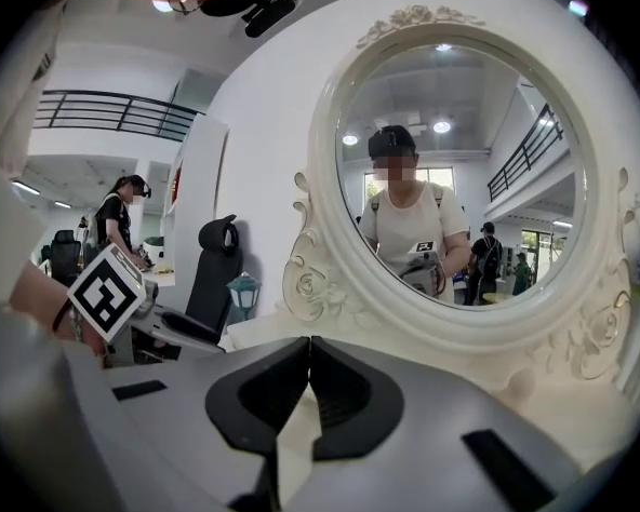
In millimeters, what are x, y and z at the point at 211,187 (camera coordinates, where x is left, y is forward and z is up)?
(723, 921, 463)

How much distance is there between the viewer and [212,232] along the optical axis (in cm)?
61.3

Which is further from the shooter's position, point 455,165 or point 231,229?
point 231,229

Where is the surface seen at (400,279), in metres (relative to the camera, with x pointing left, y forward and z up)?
(-0.117, 0.224, -0.034)

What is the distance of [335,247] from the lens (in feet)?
0.889

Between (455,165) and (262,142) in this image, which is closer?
(455,165)

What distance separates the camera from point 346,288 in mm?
276

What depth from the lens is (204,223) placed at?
0.914 metres

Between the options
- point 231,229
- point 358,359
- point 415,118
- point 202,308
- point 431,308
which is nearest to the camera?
point 358,359

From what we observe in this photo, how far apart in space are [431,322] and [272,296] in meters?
0.477

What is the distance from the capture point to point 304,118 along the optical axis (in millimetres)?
433

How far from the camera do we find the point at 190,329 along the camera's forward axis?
0.189 m

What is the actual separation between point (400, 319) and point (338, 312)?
10.8 centimetres

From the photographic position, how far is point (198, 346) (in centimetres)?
14.9

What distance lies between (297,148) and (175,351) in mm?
561

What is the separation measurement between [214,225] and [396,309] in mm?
728

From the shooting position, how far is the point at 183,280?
32.23 inches

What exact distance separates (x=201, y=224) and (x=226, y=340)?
0.859 m

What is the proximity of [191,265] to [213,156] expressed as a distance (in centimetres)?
75.2

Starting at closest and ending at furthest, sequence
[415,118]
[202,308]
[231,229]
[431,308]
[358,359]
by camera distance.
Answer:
[358,359] → [431,308] → [415,118] → [202,308] → [231,229]

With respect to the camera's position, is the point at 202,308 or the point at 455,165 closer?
the point at 455,165

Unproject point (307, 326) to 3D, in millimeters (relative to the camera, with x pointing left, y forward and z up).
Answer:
(25, 316, -145)

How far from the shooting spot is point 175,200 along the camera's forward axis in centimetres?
81.6
